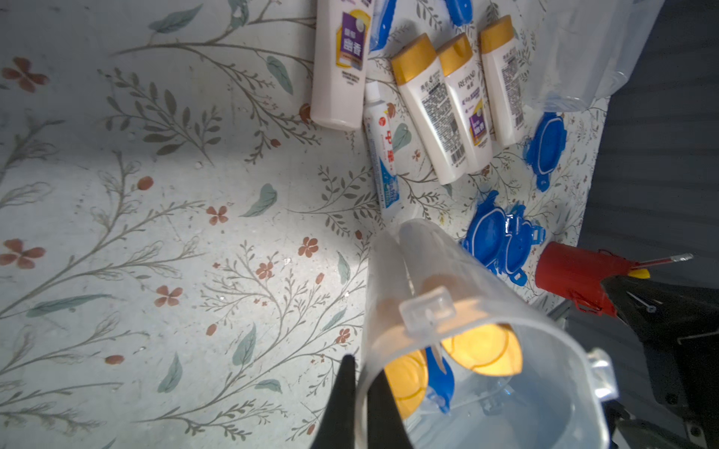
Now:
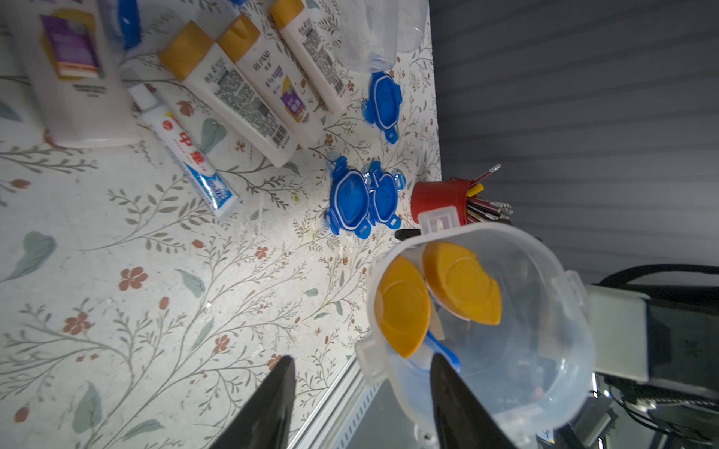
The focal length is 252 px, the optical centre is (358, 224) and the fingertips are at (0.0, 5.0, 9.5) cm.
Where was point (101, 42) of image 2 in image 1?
[367, 40]
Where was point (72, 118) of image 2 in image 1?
[331, 98]
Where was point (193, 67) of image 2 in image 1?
[417, 74]
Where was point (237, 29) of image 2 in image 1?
[458, 46]
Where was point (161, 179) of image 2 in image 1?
[354, 167]
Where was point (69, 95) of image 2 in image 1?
[337, 79]
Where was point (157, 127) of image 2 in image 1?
[374, 121]
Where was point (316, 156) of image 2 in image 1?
[470, 183]
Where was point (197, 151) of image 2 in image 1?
[391, 150]
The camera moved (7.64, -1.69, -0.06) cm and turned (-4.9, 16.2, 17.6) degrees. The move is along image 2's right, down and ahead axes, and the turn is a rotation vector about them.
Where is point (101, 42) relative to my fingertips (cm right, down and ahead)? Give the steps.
In image 1: (367, 40)
Lens distortion: small
Corrected for the turn = (367, 40) rotated by (4.9, -16.2, -17.6) degrees = (224, 9)
Shift in x = 224 - 101 = 123 px
Pixels from centre = 224 - 358 = -134 px
Depth = (focal length * move right - pixels from centre * move ahead) / shift = (252 * 7.64 - (-134) * (-0.06)) / 123 = (1925.28 - 8.04) / 123 = 1917.24 / 123 = 15.6 cm
Right of the camera ~ -15.9 cm
Down from the camera ~ -10.6 cm
Offset = (right, down, depth) - fingertips = (-15.9, -10.6, 15.6) - (0.0, 5.0, 9.5) = (-15.9, -15.6, 6.1) cm
Would the fingertips close on that exact spot? no
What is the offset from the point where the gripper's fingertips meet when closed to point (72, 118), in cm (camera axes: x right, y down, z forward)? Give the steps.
In image 1: (331, 98)
Lens distortion: small
Corrected for the turn = (331, 98) rotated by (4.9, -16.2, -17.6) degrees = (204, 84)
Shift in x = 204 - 72 = 132 px
Pixels from centre = 204 - 358 = -154 px
Depth = (focal length * move right - pixels from centre * move ahead) / shift = (252 * 7.64 - (-154) * (-0.06)) / 132 = (1925.28 - 9.24) / 132 = 1916.04 / 132 = 14.5 cm
Right of the camera ~ -16.5 cm
Down from the camera ~ -5.7 cm
Offset = (right, down, depth) - fingertips = (-16.5, -5.7, 14.5) - (0.0, 5.0, 9.5) = (-16.5, -10.7, 5.0) cm
Would the fingertips close on that exact spot? no
